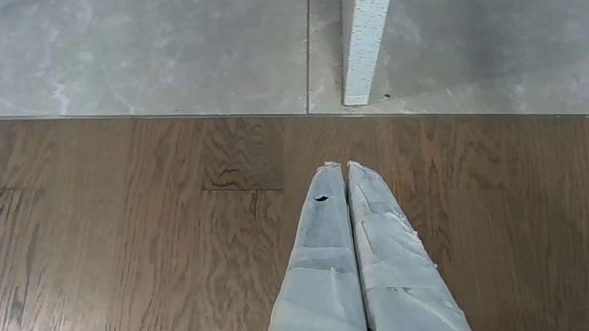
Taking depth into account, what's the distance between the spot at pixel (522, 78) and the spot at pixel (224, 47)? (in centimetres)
53.5

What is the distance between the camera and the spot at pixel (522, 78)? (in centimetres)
77.1

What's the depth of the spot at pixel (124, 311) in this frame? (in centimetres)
64.7

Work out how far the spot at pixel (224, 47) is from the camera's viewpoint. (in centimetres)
82.0

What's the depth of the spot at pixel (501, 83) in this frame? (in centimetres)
76.9

